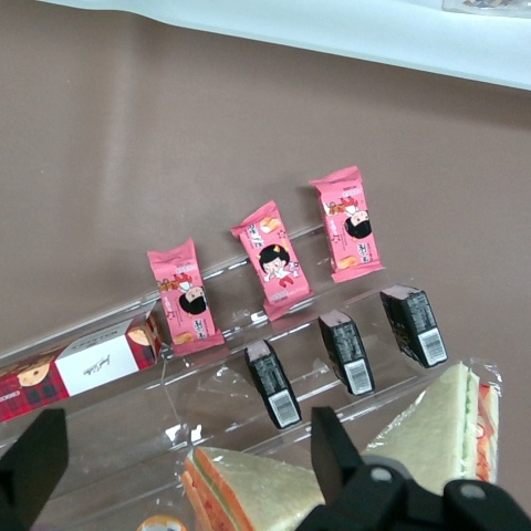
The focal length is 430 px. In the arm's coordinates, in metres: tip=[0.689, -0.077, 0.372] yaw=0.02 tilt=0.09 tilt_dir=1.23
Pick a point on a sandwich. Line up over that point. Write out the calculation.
Sandwich: pixel (444, 436)
Spot straight below the gripper: (203, 302)
Gap right in the image ≈ 0.192 m
Gap up in the image ≈ -0.095 m
Image right, in the arm's axes = (cos(yaw), sin(yaw)) = (cos(0.02), sin(0.02)) = (1.000, 0.020)
Image up, in the arm's axes = (-sin(yaw), cos(yaw)) = (-0.020, 1.000)
Move = gap right × image right + gap up × image up = 0.192 × (1.000, 0.020) + (-0.095) × (-0.020, 1.000) = (0.194, -0.091) m
New position = tip + move = (0.689, -0.077) + (0.194, -0.091) = (0.883, -0.168) m
Length of the move = √(0.194² + (-0.091)²) = 0.214 m
Lined up before the move (within 0.02 m)? 0.214 ≥ 0.02, so no
